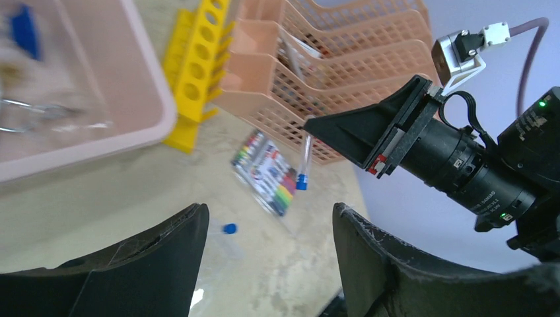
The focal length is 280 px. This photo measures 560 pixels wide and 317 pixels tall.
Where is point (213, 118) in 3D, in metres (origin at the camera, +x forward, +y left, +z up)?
(0.470, 0.117, 0.071)

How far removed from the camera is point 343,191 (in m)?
0.723

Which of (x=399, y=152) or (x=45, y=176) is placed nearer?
(x=399, y=152)

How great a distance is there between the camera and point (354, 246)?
104 millimetres

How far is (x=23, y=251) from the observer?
0.270 m

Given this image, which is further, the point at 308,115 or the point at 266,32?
the point at 308,115

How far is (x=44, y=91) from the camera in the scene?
0.978 feet

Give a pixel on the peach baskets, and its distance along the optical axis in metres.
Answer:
[330, 79], 0.639 metres

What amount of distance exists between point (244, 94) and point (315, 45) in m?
0.291

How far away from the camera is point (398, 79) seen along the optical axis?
50.5 cm

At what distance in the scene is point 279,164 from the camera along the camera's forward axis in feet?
1.797

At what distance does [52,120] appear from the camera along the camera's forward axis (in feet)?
0.970

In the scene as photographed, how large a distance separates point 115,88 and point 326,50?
19.39 inches

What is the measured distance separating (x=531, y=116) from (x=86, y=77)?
0.419 meters

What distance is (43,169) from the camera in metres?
0.180

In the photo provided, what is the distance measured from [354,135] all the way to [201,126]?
26.3 centimetres

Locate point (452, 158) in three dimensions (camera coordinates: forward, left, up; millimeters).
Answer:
(249, -149, 2)

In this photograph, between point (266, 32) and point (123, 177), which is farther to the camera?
point (266, 32)
